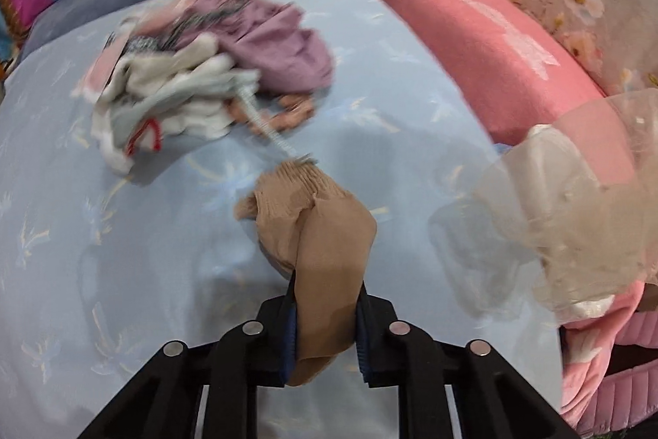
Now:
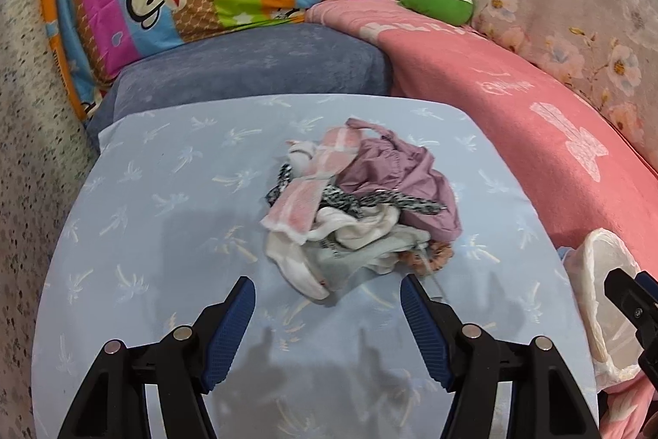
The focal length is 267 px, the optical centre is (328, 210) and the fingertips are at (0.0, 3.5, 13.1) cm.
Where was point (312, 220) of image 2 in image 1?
[110, 74]
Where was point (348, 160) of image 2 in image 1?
[175, 13]
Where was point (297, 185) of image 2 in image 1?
[111, 46]
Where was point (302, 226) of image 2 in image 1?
[96, 83]
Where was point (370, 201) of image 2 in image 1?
[177, 42]
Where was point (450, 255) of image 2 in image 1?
[308, 112]
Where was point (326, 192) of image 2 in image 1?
[130, 42]
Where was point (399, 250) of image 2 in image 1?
[208, 93]
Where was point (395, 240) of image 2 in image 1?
[201, 80]
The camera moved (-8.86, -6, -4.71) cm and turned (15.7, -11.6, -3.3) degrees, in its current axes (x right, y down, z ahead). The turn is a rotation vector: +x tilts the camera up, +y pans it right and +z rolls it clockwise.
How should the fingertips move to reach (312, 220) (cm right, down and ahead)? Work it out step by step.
Match in image 1: (110, 74)
Lens distortion: too large to triangulate
Depth by eye ≈ 19.0 cm
Right of the camera = (x - centre x) · depth / focal length = (312 - 328) · 19.0 / 267 = -1.1 cm
Down from the camera = (y - centre y) · depth / focal length = (220 - 210) · 19.0 / 267 = 0.7 cm
Offset = (right, down, depth) - fingertips = (-1.1, 0.7, 19.0) - (0.0, 3.5, 13.1) = (-1.1, -2.8, 5.9) cm
Between the fingers? no
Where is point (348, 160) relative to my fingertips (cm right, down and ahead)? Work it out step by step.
Match in image 1: (175, 13)
Lens distortion: too large to triangulate
Depth by eye ≈ 22.6 cm
Right of the camera = (x - centre x) · depth / focal length = (348 - 328) · 22.6 / 267 = 1.7 cm
Down from the camera = (y - centre y) · depth / focal length = (160 - 210) · 22.6 / 267 = -4.2 cm
Offset = (right, down, depth) - fingertips = (1.7, -4.2, 22.6) - (0.0, 3.5, 13.1) = (1.7, -7.7, 9.5) cm
Between the fingers? no
